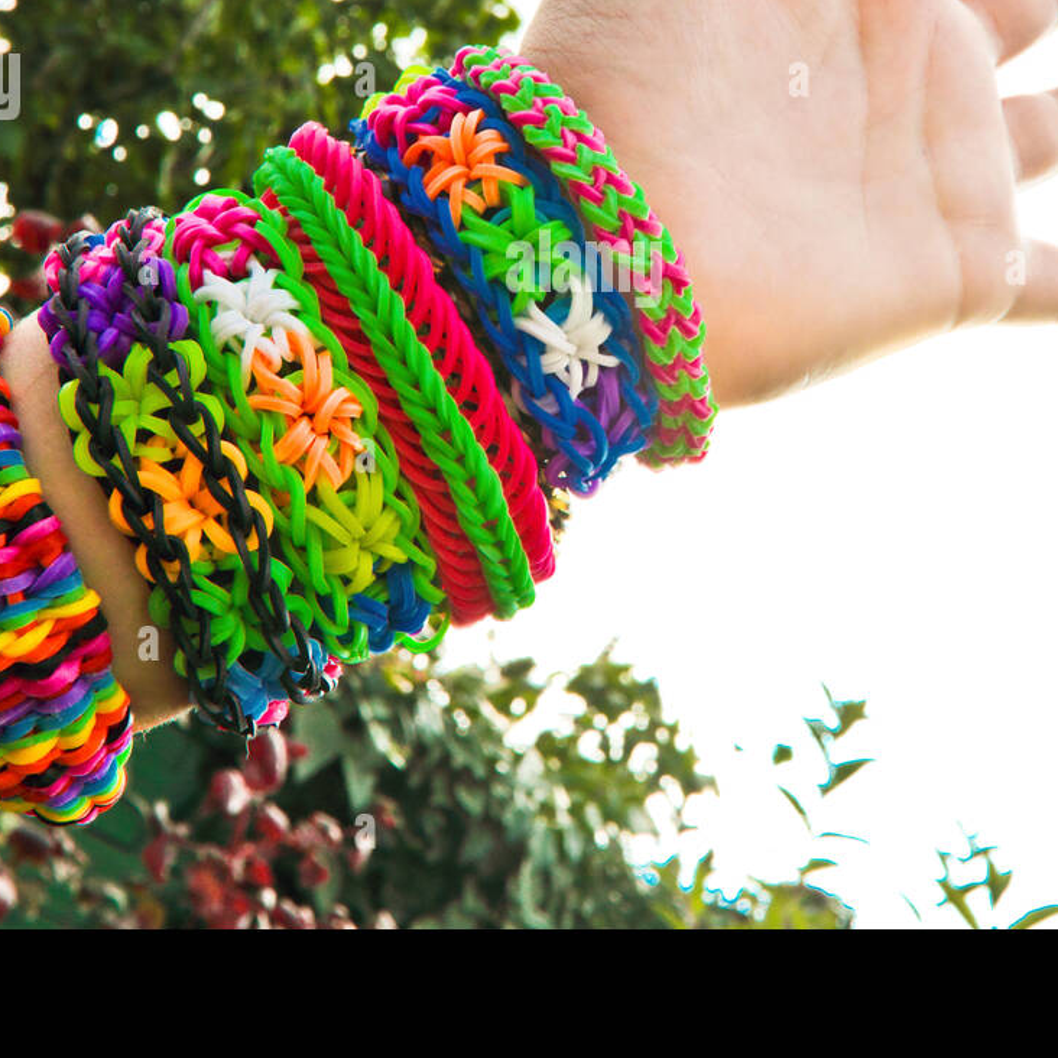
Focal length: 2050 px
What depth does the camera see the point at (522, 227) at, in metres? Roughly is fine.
0.27m
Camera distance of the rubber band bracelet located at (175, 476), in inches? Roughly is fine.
10in
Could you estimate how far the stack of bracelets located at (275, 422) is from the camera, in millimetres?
258mm
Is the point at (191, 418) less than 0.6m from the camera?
Yes
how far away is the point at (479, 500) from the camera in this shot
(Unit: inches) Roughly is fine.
10in
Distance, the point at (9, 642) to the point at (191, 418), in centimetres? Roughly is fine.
3cm
